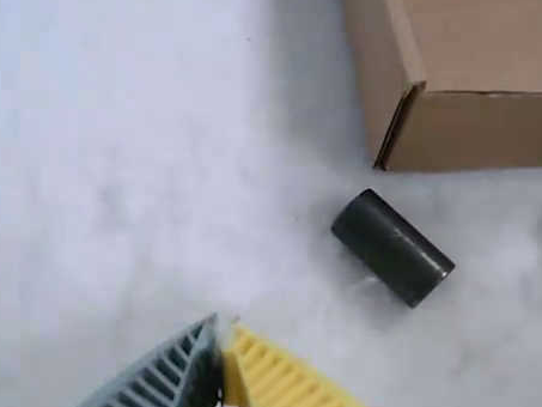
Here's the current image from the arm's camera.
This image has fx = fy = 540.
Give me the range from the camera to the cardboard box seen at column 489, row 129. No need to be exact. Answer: Roughly 17 centimeters.
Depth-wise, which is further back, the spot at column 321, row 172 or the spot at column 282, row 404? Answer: The spot at column 321, row 172.
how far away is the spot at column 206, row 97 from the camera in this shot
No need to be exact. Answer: Roughly 21 centimeters.
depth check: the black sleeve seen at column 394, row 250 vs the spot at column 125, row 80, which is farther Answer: The spot at column 125, row 80.
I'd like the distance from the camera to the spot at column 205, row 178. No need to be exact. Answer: Roughly 19 centimeters.
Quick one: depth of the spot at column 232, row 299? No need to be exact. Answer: Roughly 17 centimeters.
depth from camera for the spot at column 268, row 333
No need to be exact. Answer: Roughly 17 centimeters.
